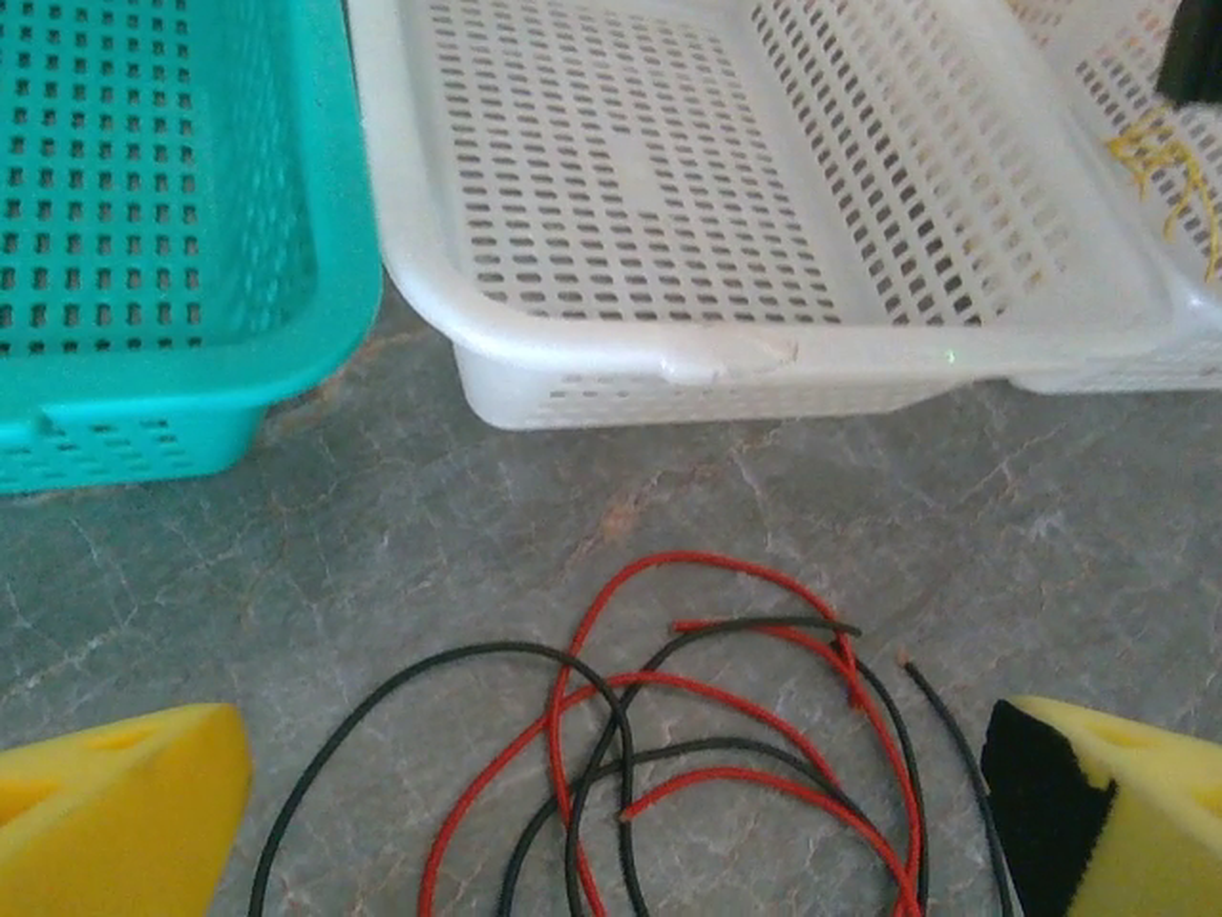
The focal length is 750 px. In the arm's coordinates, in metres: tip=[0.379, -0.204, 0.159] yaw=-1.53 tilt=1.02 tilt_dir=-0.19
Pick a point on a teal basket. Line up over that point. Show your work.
Teal basket: at (174, 402)
Spot straight below the gripper: (448, 825)
Gap right in the image ≈ -0.071 m
Gap up in the image ≈ 0.062 m
Image right, in the arm's axes = (cos(yaw), sin(yaw)) = (cos(-1.53), sin(-1.53)) = (0.041, -0.999)
Image up, in the arm's axes = (-sin(yaw), cos(yaw)) = (0.999, 0.041)
Move = gap right × image right + gap up × image up = -0.071 × (0.041, -0.999) + 0.062 × (0.999, 0.041) = (0.059, 0.073) m
Goal = tip + move = (0.379, -0.204) + (0.059, 0.073) = (0.438, -0.131) m
Distance to move = √(0.059² + 0.073²) = 0.094 m
Lined up before moving (within 0.02 m)? 0.094 ≥ 0.02, so no
